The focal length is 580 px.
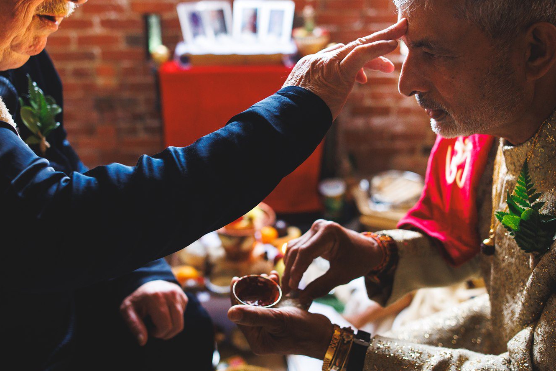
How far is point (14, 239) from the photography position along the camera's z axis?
3.67 ft

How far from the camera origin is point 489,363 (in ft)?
4.56

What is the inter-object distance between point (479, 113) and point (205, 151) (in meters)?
0.67

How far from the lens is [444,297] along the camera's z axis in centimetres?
249

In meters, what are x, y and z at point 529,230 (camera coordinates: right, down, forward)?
(0.57, 0.10, 1.32)

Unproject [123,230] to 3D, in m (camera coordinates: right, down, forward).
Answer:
(-0.31, 0.09, 1.17)

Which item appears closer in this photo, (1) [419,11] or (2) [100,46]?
(1) [419,11]

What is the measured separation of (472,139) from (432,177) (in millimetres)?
210

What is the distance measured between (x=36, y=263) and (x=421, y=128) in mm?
3670

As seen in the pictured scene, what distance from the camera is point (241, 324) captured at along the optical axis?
1.41m

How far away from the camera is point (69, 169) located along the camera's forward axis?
73.4 inches

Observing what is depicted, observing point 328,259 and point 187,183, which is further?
point 328,259

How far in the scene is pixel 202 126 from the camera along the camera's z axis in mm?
3652

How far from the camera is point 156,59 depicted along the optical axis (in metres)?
3.59

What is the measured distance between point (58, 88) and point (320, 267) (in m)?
1.17

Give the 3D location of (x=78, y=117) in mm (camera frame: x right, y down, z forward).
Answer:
(-1472, -505, 4204)

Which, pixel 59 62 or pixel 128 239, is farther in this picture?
pixel 59 62

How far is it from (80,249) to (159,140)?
3258 mm

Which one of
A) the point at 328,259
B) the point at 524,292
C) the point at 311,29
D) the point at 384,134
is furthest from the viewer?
the point at 384,134

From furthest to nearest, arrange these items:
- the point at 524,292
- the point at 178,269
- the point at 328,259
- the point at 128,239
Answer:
the point at 178,269 → the point at 328,259 → the point at 524,292 → the point at 128,239

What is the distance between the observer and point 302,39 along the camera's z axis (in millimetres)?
3609

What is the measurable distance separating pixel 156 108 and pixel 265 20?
1.09 meters

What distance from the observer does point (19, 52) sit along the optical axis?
1494 millimetres
